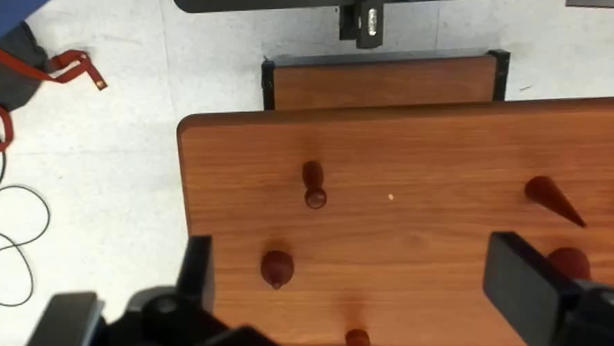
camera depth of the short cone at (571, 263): 19.1 in
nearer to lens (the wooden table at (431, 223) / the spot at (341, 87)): The wooden table at (431, 223)
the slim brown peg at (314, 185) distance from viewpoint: 16.8 in
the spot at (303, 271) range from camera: 20.0 in
